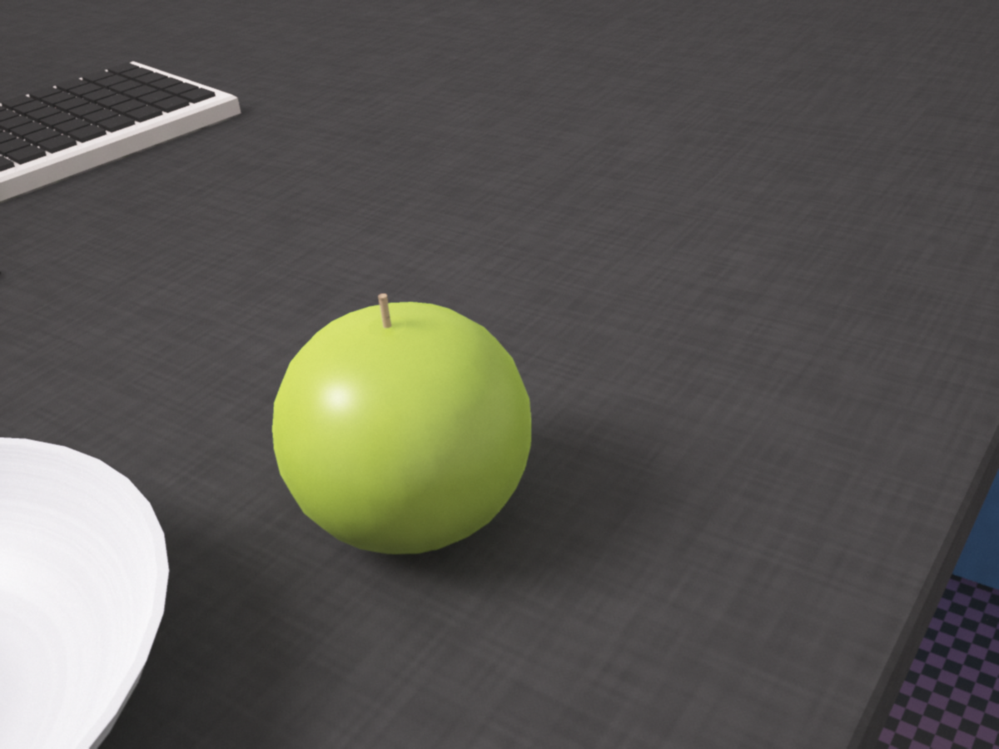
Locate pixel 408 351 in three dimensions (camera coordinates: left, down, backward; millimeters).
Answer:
(26, -6, -300)

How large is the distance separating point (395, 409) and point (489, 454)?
0.030 meters

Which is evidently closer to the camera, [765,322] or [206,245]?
[765,322]

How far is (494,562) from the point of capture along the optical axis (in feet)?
1.079

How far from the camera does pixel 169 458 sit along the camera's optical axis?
1.268 ft

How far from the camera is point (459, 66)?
0.731 m

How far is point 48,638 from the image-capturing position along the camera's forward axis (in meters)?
0.310

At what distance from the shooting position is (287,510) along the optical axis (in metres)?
0.357

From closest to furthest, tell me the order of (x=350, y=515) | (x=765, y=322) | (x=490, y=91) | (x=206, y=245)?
(x=350, y=515)
(x=765, y=322)
(x=206, y=245)
(x=490, y=91)

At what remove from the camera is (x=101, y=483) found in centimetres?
32.1

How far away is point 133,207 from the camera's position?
1.888 ft

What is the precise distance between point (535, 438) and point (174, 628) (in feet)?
0.448

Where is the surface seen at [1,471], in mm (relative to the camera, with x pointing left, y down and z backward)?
(158, 31, -339)

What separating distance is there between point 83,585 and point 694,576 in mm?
181

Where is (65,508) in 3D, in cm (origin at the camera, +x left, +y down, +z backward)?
(13.4, 4.1, -32.9)

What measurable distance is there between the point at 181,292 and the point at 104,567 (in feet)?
0.668

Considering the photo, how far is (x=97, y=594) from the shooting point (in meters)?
0.310

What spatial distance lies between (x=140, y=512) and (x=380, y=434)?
0.247 feet

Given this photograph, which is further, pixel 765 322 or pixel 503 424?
pixel 765 322

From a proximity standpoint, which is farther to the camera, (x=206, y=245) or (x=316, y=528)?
(x=206, y=245)

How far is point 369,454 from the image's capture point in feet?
0.956

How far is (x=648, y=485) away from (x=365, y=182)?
29.2cm

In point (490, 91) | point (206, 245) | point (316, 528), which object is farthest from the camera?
point (490, 91)
